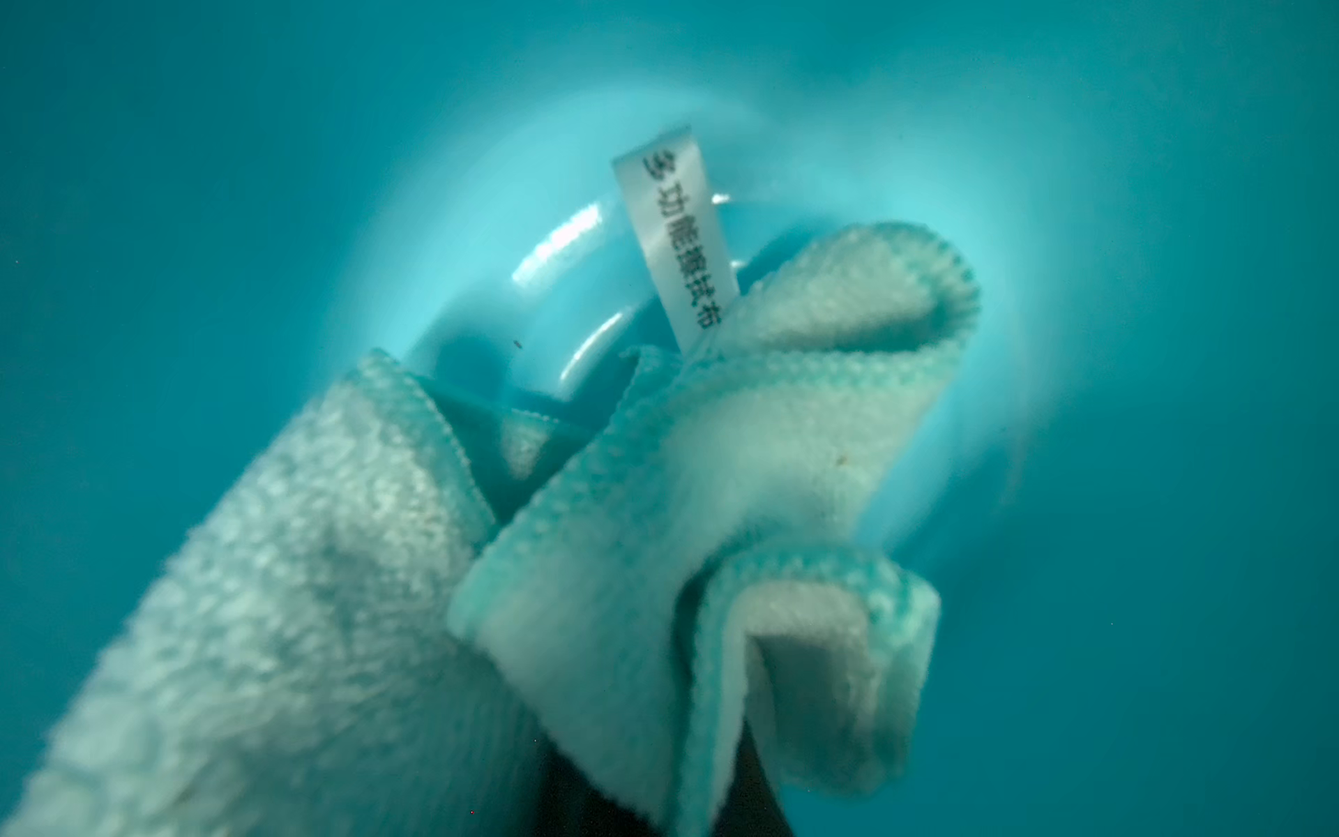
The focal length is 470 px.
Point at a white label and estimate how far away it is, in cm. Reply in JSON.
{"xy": [662, 176], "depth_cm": 8.4}
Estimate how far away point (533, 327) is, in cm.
10.1
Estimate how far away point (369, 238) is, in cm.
8.5
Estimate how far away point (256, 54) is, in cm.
6.4
